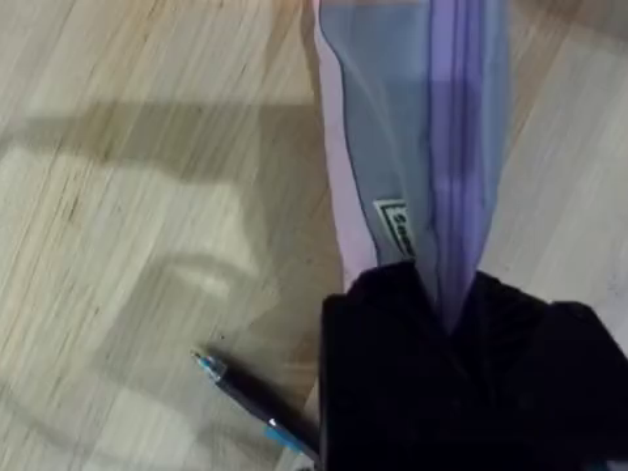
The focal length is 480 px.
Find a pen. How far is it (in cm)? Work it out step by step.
Pixel: (245, 390)
Opposite edges: (250, 412), (270, 388)
Size in the image = √((270 − 250)² + (412 − 388)²) = 31 px
Actual size ≈ 1.6 cm
Distance = focal length × actual size / size in the image = 480 × 1.6 / 31 = 24.8 cm
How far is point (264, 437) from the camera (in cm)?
25.5
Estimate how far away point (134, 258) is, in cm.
23.4
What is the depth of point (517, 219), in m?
0.269
